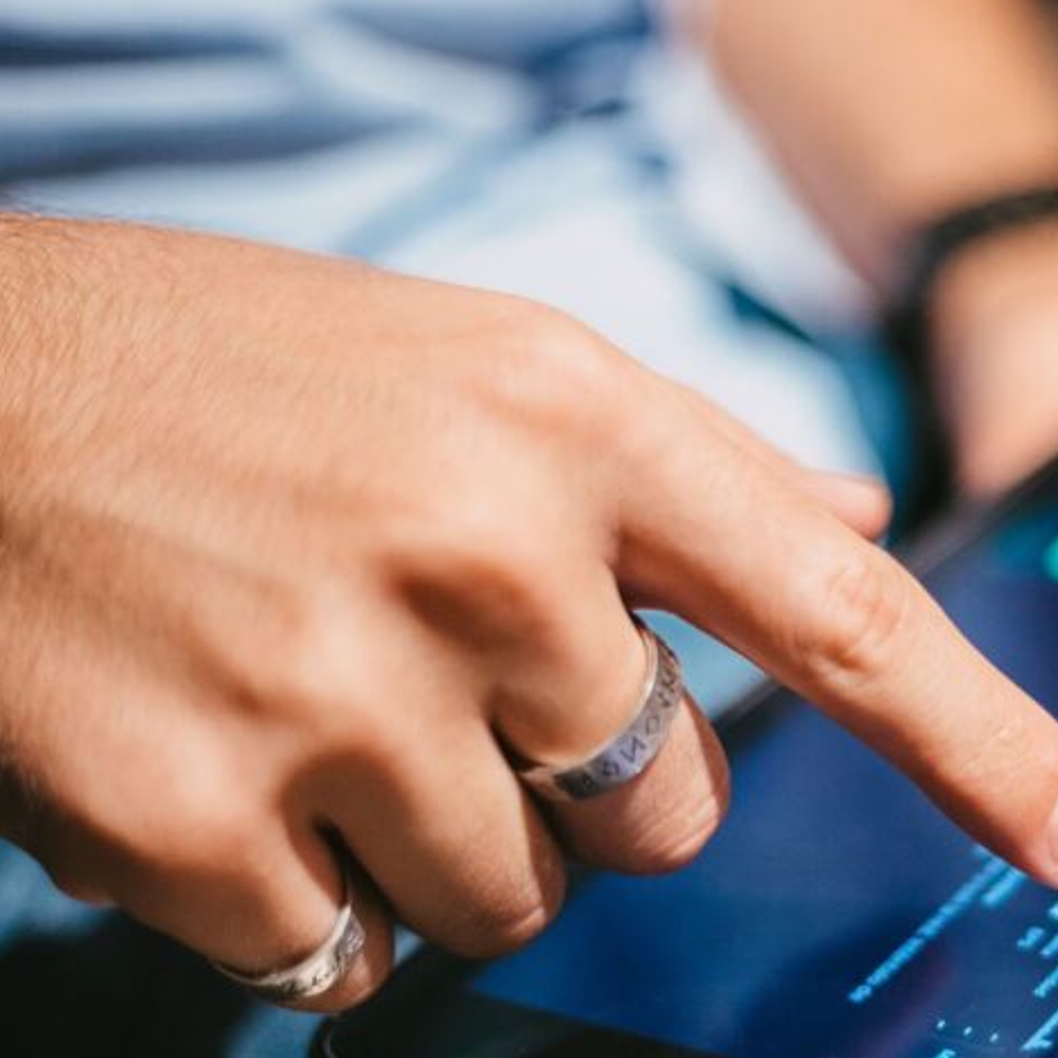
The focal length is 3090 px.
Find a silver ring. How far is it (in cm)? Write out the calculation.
Position in the image: (625, 742)
Edge pixels: (559, 801), (683, 668)
Size in pixels = √((683 − 559)² + (801 − 668)²) = 182 px
Actual size ≈ 2.0 cm
Depth = focal length × actual size / size in pixels = 3090 × 2.0 / 182 = 34.0 cm
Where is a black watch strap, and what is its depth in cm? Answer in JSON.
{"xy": [977, 231], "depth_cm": 58.3}
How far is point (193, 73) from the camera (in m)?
0.497
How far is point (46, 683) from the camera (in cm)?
33.3
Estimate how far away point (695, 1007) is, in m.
0.354
